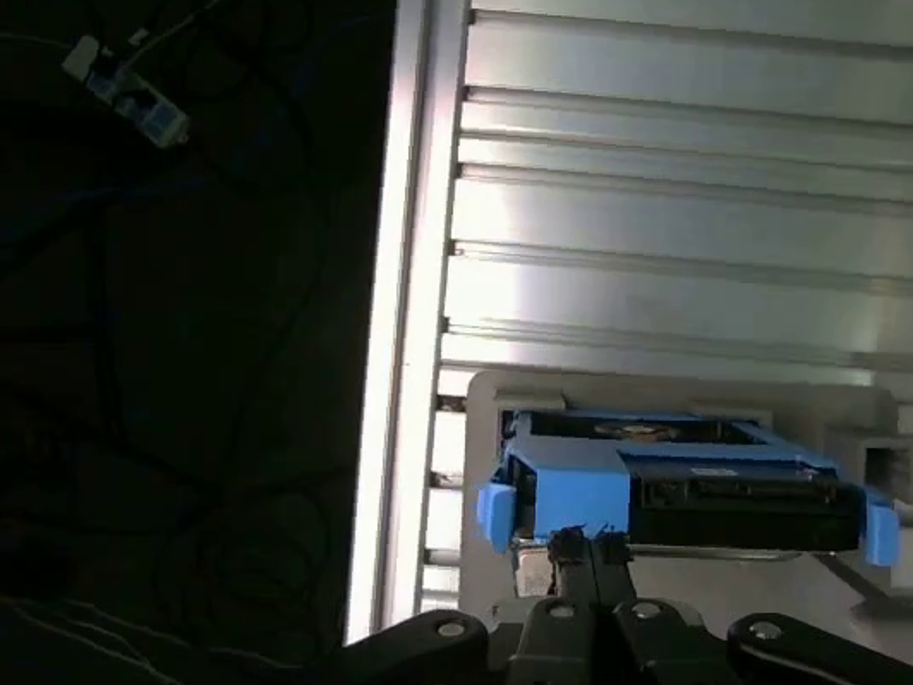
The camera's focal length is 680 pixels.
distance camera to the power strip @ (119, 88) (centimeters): 112
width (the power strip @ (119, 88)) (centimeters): 7
